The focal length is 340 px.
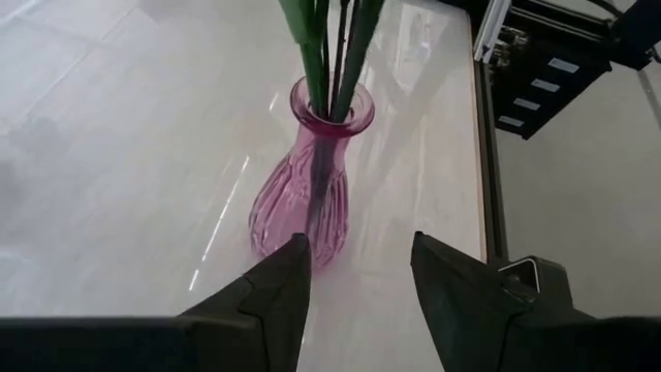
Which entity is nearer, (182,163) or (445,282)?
(445,282)

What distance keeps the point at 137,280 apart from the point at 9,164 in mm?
134

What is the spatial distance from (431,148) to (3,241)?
34.8cm

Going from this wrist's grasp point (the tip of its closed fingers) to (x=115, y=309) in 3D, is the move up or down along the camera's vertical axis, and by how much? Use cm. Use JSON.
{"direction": "down", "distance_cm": 5.7}

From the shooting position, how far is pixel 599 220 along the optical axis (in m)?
1.624

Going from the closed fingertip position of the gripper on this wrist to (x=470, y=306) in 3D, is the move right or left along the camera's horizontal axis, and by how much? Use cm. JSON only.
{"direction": "right", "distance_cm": 1.9}

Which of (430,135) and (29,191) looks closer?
(29,191)

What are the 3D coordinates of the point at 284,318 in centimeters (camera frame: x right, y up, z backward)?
(-1.1, -2.8, -7.2)

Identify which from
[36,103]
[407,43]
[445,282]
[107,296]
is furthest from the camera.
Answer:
[407,43]

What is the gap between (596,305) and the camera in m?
1.379

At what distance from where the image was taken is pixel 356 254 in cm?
26.4

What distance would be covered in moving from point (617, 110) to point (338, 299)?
272.2 cm

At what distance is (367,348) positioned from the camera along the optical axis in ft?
0.759

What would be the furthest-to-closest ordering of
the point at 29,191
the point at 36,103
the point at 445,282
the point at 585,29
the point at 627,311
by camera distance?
the point at 627,311, the point at 585,29, the point at 36,103, the point at 29,191, the point at 445,282

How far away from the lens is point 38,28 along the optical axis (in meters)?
0.312

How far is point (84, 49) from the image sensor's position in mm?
311

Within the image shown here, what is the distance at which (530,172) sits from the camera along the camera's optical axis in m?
1.685

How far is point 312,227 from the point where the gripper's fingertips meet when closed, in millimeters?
97

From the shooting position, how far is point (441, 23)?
46.9cm

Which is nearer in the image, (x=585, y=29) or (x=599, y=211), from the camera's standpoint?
(x=585, y=29)

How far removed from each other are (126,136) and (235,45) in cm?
15.3

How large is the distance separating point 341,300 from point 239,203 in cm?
10.9

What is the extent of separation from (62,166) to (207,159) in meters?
0.104

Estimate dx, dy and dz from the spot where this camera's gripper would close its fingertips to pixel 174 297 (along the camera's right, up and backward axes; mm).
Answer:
(-116, -52, -112)

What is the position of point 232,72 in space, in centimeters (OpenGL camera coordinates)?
(-10.1, 11.7, -33.5)

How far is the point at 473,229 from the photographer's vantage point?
11.85 inches

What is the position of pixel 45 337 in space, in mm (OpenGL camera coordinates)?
(-31, -16, -35)
